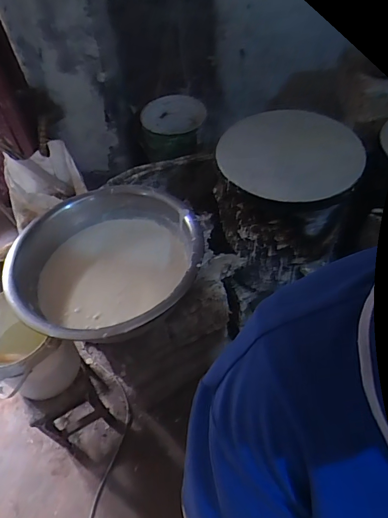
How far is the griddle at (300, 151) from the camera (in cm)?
107.6
